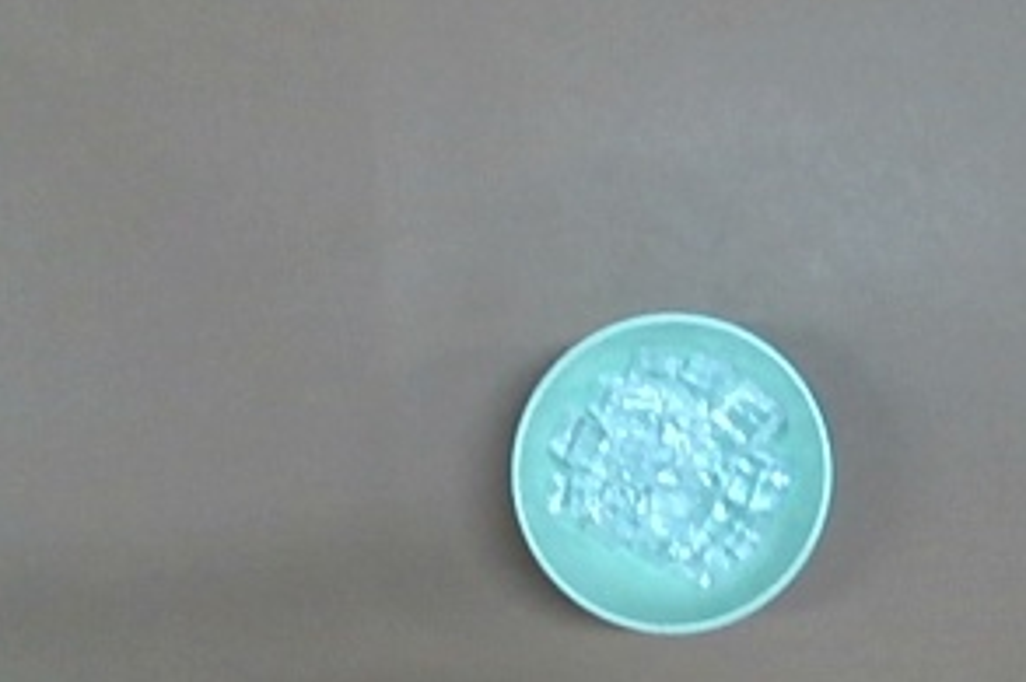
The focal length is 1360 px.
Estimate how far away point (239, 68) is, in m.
0.60
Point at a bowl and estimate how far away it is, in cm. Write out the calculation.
Pixel: (747, 477)
Opposite edges: (672, 313), (672, 634)
Span in the image = 634 - 313 = 321 px
Physical span: about 13.9 cm
Distance from the camera = focal length * physical span / span in the image = 1360 * 13.9 / 321 = 58.9 cm
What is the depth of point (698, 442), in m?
0.60
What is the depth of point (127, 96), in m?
0.60
